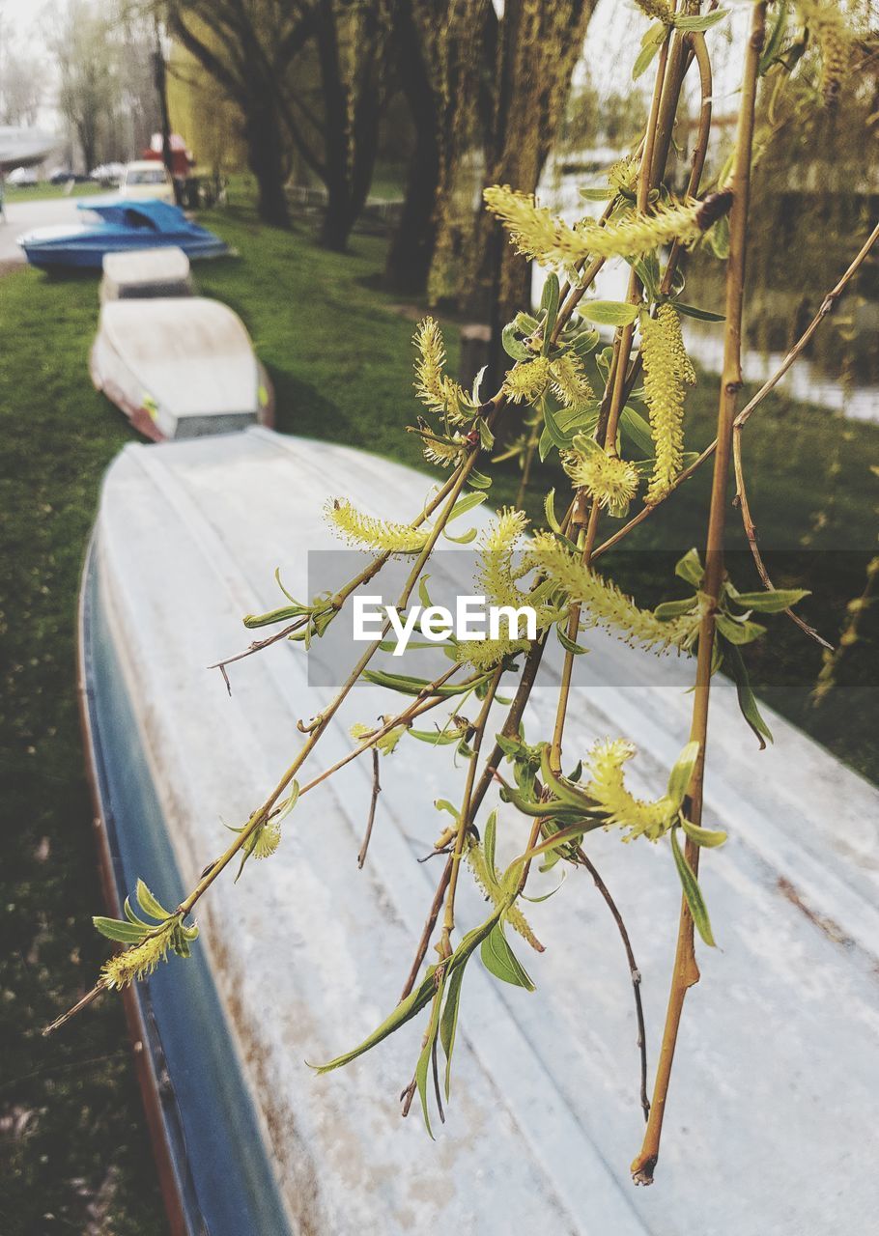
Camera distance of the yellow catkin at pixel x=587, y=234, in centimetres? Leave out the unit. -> 25.6
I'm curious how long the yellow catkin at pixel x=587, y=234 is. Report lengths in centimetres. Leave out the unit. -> 4.4
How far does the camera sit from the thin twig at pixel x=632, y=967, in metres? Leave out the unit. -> 0.289
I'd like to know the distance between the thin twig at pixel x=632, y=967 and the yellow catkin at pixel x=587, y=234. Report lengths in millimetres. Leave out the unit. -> 164
